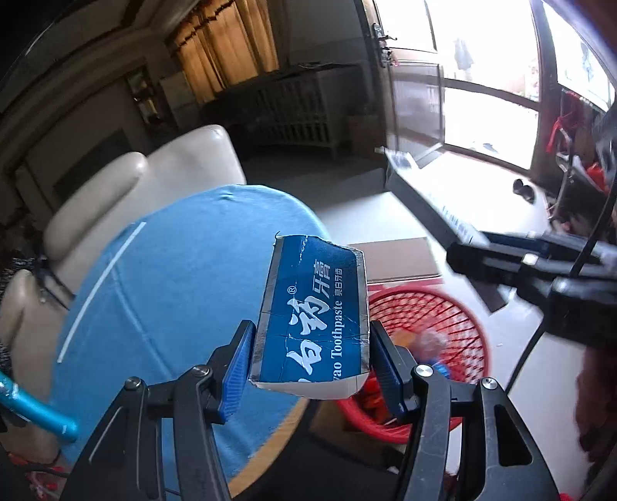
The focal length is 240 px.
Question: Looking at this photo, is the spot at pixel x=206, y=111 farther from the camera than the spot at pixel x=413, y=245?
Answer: yes

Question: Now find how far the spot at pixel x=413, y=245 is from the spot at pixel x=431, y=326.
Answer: about 10.8 in

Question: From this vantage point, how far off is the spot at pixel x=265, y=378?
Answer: about 3.6 in

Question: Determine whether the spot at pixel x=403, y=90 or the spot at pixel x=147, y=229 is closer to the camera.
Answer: the spot at pixel x=147, y=229

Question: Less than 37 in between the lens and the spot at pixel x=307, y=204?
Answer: no

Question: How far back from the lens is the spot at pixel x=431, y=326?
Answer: about 13.9 in

